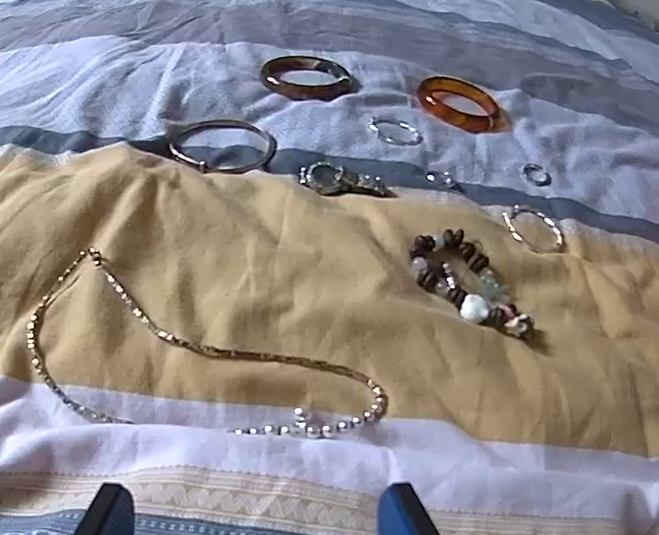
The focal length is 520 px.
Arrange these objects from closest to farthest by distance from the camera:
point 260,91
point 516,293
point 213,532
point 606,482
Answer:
point 213,532
point 606,482
point 516,293
point 260,91

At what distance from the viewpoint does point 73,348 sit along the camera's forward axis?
20.1 cm

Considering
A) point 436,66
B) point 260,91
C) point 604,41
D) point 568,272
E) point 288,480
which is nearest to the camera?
point 288,480

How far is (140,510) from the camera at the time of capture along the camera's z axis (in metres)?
0.142

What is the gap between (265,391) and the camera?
0.199 m

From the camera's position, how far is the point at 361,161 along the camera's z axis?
336 millimetres

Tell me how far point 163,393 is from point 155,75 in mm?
298

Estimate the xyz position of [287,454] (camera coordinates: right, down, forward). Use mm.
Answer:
(-14, 65, 173)

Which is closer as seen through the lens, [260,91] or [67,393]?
[67,393]

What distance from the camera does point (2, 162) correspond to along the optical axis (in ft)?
0.950

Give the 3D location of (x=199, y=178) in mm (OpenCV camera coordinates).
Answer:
(-75, -54, 293)

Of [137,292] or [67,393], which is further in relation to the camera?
[137,292]

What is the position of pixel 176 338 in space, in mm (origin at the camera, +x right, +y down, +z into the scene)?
(-64, 29, 209)

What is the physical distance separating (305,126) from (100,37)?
0.267m

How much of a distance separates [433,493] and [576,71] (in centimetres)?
59.4

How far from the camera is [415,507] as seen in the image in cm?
10.1

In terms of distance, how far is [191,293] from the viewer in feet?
0.756

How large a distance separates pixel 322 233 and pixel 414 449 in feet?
0.410

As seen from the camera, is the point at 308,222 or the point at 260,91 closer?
the point at 308,222

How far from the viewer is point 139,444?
0.168 m

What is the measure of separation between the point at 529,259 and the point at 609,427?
0.113 meters

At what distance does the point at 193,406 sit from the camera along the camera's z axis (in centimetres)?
19.2

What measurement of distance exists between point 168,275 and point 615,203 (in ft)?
1.104
